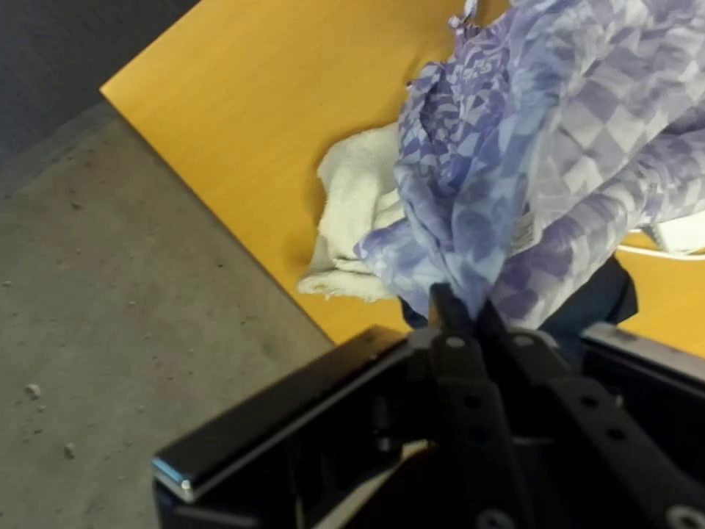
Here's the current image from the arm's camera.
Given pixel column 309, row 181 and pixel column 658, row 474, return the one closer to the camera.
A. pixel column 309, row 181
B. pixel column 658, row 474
B
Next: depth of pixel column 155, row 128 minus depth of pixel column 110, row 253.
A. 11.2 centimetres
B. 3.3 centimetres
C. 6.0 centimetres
A
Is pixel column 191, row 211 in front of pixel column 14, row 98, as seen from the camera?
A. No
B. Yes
B
